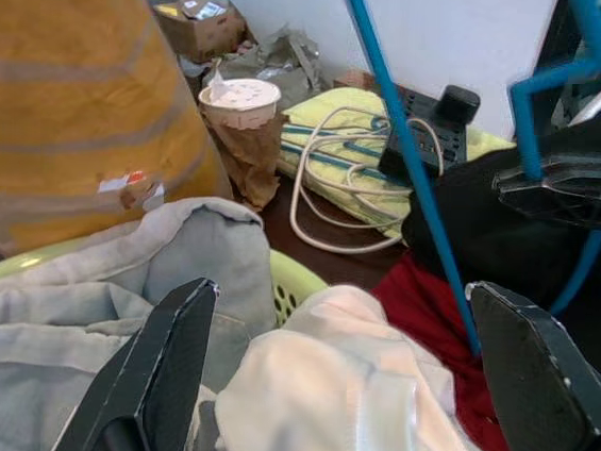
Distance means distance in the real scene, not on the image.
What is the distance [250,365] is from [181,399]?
12.4 centimetres

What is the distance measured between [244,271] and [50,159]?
14.3 cm

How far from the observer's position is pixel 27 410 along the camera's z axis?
249mm

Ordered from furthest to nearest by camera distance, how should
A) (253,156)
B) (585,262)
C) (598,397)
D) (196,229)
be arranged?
1. (253,156)
2. (196,229)
3. (585,262)
4. (598,397)

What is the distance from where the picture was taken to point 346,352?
19.2 centimetres

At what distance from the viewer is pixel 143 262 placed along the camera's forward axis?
31.8cm

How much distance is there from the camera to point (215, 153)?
0.393 meters

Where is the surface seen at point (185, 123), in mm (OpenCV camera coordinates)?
(-86, -76, 328)

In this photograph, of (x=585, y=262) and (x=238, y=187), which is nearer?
(x=585, y=262)

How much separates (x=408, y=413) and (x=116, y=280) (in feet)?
0.778

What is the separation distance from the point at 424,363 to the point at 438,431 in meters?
0.042

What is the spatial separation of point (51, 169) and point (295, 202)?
27.6cm

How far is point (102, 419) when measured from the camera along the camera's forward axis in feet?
0.215

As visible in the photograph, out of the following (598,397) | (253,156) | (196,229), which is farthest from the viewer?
(253,156)

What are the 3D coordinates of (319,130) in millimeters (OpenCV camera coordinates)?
(25, -125, 571)

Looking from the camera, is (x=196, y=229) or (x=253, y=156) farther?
(x=253, y=156)

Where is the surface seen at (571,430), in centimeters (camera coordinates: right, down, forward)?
(4.3, 3.3, 6.7)

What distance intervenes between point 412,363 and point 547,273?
0.137 m

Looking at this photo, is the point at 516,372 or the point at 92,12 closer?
the point at 516,372

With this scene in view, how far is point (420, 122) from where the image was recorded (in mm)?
553

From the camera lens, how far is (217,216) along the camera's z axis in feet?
1.060

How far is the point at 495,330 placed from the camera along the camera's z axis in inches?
3.80

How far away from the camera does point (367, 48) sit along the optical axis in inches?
7.32
